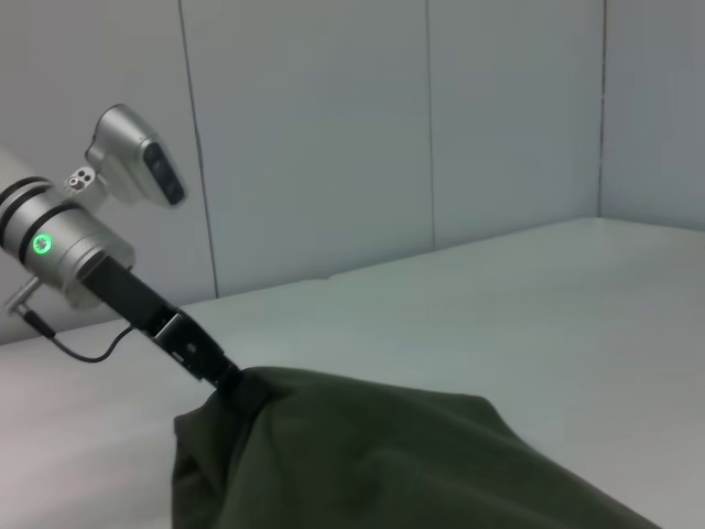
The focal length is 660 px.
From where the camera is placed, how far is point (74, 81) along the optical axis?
78.0 cm

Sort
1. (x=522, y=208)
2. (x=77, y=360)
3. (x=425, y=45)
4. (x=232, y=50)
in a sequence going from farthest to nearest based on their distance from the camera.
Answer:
(x=522, y=208) → (x=425, y=45) → (x=232, y=50) → (x=77, y=360)

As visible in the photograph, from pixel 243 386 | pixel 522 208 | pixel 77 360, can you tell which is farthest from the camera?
pixel 522 208

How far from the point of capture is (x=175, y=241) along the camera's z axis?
88.9cm

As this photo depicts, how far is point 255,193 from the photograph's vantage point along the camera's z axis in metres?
0.93

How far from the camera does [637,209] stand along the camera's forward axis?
1.21 metres

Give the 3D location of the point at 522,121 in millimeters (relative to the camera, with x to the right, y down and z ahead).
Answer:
(283, -252, 1159)

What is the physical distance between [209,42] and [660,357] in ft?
2.09

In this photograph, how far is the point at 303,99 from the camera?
938mm

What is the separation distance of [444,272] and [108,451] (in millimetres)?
570

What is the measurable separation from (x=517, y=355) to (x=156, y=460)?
1.145 feet

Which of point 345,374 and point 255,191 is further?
point 255,191

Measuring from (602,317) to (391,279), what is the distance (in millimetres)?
313

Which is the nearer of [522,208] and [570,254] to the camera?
[570,254]

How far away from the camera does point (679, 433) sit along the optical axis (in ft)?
1.64

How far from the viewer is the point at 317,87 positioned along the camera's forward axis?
946mm

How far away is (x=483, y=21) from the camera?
3.525ft

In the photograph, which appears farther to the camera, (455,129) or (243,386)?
(455,129)

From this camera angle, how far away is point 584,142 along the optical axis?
4.053 feet

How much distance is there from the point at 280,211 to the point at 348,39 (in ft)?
0.87

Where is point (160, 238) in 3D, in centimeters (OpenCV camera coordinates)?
(-26.0, -3.7, 87.7)

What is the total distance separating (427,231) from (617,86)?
17.47 inches

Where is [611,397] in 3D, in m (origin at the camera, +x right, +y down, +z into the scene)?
(0.212, 0.109, 0.562)
